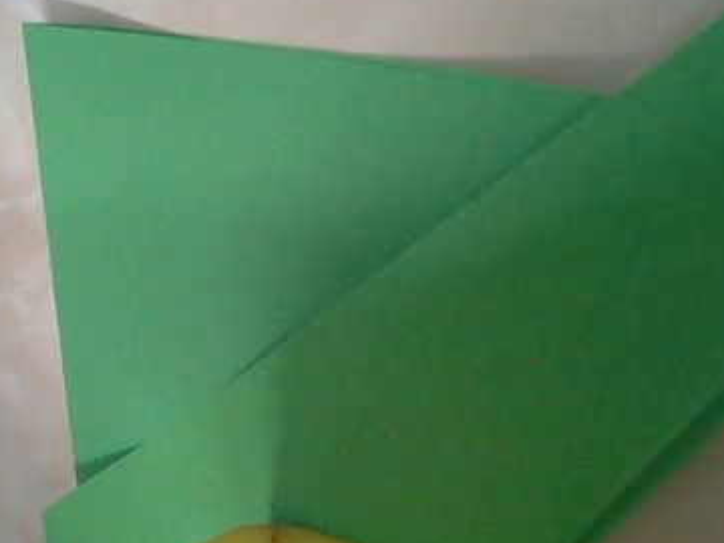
Prompt: What's the range from the camera to the spot at pixel (186, 354)?
Response: About 0.091 metres from the camera.

Prompt: What's the depth of the spot at pixel (676, 507) in this frame?
Response: It's roughly 0.062 metres from the lens.

Prompt: Let me know the depth of the spot at pixel (507, 326).
Response: Looks like 0.065 metres.

Prompt: how far the spot at pixel (632, 403) from the spot at pixel (427, 340)
Response: Around 0.018 metres, point to point.

Prompt: Please compute the straight-line distance between the spot at pixel (688, 437) and the spot at pixel (676, 507).
Response: Somewhere around 0.006 metres.

Prompt: How long would a straight line from the spot at pixel (186, 354) to the spot at pixel (451, 477) be?
Response: Close to 0.035 metres.

